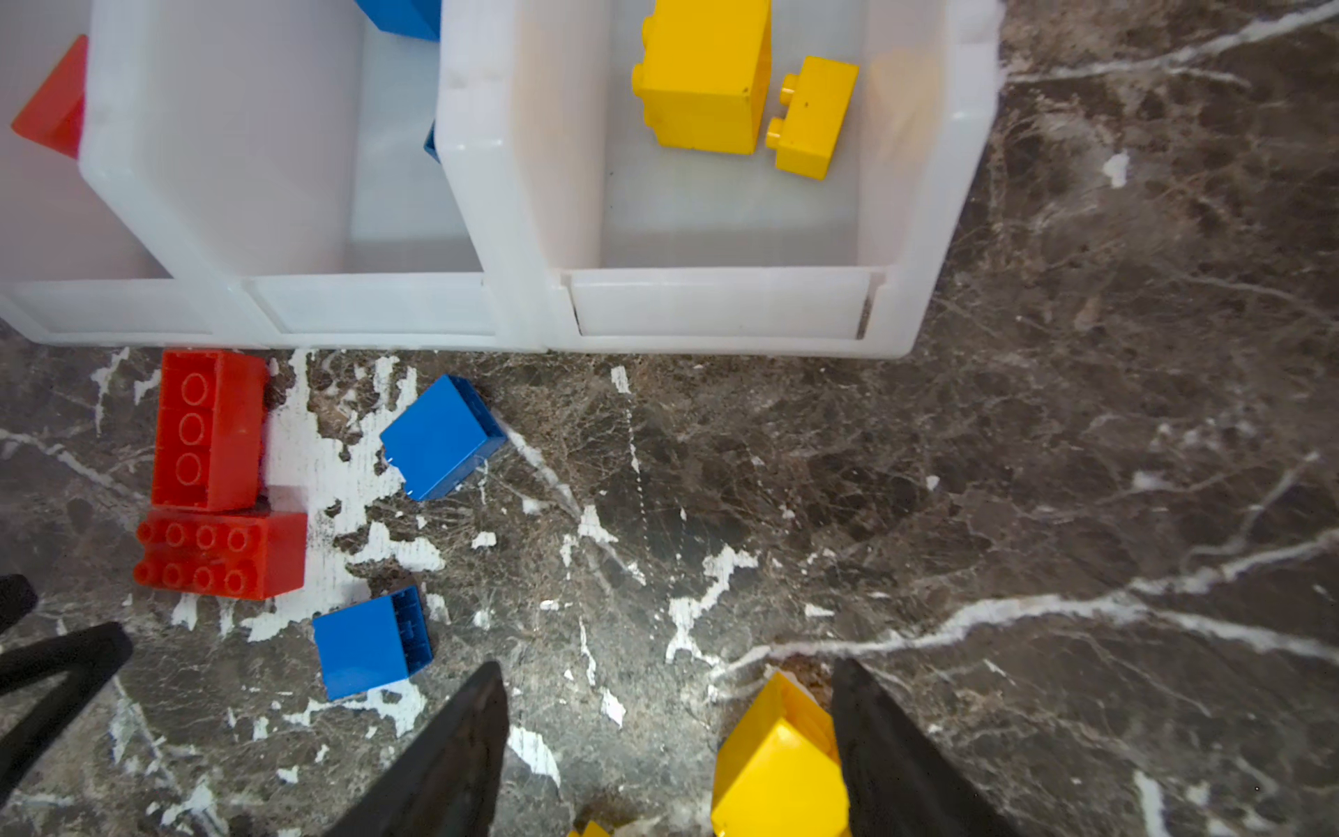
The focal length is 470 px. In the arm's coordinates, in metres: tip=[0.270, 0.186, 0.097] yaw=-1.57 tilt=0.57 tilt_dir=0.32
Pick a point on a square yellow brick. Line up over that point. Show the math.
Square yellow brick: pixel (778, 792)
Spot straight below the gripper: (706, 576)
Error right in the image ≈ 0.024 m
Error up in the image ≈ -0.052 m
Image right, in the arm's axes = (cos(yaw), sin(yaw)) = (cos(-1.57), sin(-1.57)) = (0.001, -1.000)
Image up, in the arm's axes = (-sin(yaw), cos(yaw)) = (1.000, 0.001)
Move = error right * image right + error up * image up = 0.024 * (0.001, -1.000) + (-0.052) * (1.000, 0.001) = (-0.052, -0.024) m
Goal = tip + move = (0.270, 0.186) + (-0.052, -0.024) = (0.218, 0.162) m
Distance to move = sqrt((-0.052)^2 + (-0.024)^2) = 0.057 m
Lined up before moving (within 0.02 m)? 0.057 >= 0.02, so no
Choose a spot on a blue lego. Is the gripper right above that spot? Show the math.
Blue lego: pixel (374, 649)
Spot straight below the gripper: (706, 576)
Error right in the image ≈ -0.132 m
Error up in the image ≈ -0.029 m
Image right, in the arm's axes = (cos(yaw), sin(yaw)) = (cos(-1.57), sin(-1.57)) = (0.001, -1.000)
Image up, in the arm's axes = (-sin(yaw), cos(yaw)) = (1.000, 0.001)
Move = error right * image right + error up * image up = -0.132 * (0.001, -1.000) + (-0.029) * (1.000, 0.001) = (-0.029, 0.132) m
Goal = tip + move = (0.270, 0.186) + (-0.029, 0.132) = (0.241, 0.318) m
Distance to move = sqrt((-0.029)^2 + 0.132^2) = 0.135 m
Lined up (within 0.02 m)? 0.135 >= 0.02, so no
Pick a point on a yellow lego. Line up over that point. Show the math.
Yellow lego: pixel (802, 137)
Spot straight below the gripper: (706, 576)
Error right in the image ≈ 0.036 m
Error up in the image ≈ 0.147 m
Image right, in the arm's axes = (cos(yaw), sin(yaw)) = (cos(-1.57), sin(-1.57)) = (0.001, -1.000)
Image up, in the arm's axes = (-sin(yaw), cos(yaw)) = (1.000, 0.001)
Move = error right * image right + error up * image up = 0.036 * (0.001, -1.000) + 0.147 * (1.000, 0.001) = (0.147, -0.036) m
Goal = tip + move = (0.270, 0.186) + (0.147, -0.036) = (0.417, 0.150) m
Distance to move = sqrt(0.147^2 + (-0.036)^2) = 0.151 m
Lined up before moving (within 0.02 m)? 0.151 >= 0.02, so no
